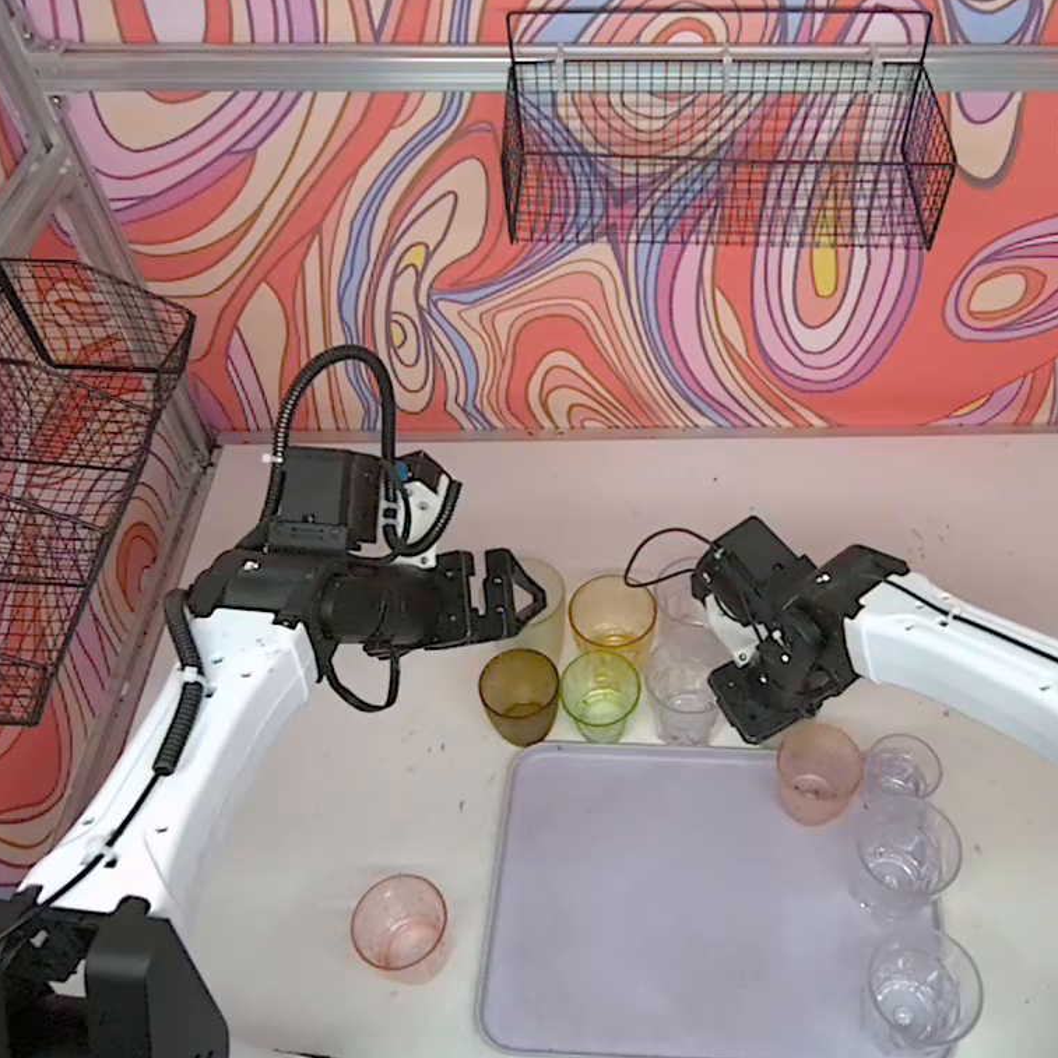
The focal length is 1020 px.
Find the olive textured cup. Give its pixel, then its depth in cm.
(520, 686), 97.5 cm
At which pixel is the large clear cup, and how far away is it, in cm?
(923, 995), 82.5 cm
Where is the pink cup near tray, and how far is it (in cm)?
(399, 925), 86.1 cm
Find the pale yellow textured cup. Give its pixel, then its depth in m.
(545, 632), 0.945 m
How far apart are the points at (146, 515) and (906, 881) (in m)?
0.902
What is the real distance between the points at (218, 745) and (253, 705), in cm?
3.3
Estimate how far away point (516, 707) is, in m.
0.981
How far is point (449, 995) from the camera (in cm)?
83.5
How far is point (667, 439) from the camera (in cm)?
126.1
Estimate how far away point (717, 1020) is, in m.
0.819
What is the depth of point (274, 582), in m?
0.577
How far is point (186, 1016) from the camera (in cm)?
43.9
